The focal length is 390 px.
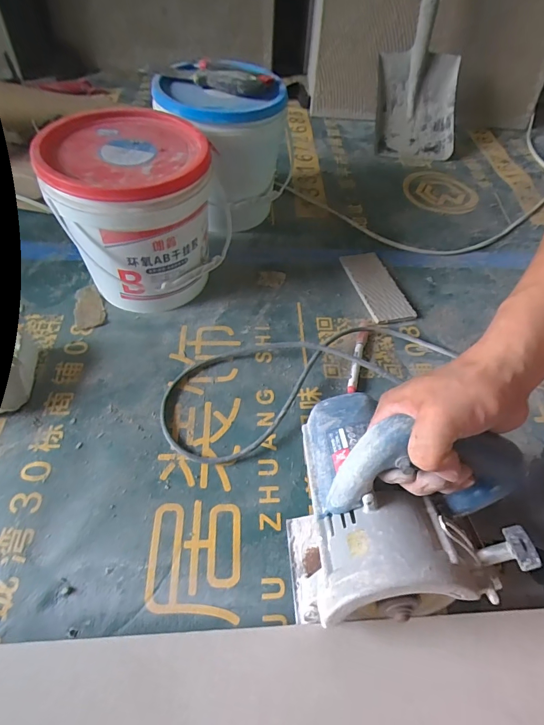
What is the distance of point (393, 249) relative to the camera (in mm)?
717

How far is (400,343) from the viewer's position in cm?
59.1

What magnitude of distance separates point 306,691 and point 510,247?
31.16 inches

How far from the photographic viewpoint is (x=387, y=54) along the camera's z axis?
0.87 meters

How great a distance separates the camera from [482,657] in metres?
0.32

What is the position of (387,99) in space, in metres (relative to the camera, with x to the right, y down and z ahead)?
(0.270, -0.617, 0.913)

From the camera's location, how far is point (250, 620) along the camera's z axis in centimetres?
37.0

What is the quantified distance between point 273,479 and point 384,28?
991 millimetres

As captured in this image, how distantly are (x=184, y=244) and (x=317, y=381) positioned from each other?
0.26 metres

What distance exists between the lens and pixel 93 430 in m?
0.47

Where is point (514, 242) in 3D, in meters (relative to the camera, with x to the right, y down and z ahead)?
(0.479, -0.236, 0.766)

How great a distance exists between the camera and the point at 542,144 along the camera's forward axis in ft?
3.40

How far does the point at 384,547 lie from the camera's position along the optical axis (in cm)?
28.5

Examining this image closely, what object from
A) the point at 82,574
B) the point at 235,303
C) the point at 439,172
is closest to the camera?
the point at 82,574

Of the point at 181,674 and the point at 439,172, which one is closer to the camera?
the point at 181,674

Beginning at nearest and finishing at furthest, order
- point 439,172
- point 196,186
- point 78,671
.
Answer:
point 78,671 < point 196,186 < point 439,172

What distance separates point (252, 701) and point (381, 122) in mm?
1085

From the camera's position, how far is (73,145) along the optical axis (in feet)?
1.54

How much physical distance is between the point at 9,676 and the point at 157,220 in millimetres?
441

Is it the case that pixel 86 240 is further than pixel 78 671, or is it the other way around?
pixel 86 240

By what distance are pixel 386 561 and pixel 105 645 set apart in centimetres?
23.4

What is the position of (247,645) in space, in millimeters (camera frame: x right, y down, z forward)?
(-20, 231, 315)

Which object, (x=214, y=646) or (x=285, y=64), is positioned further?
(x=285, y=64)
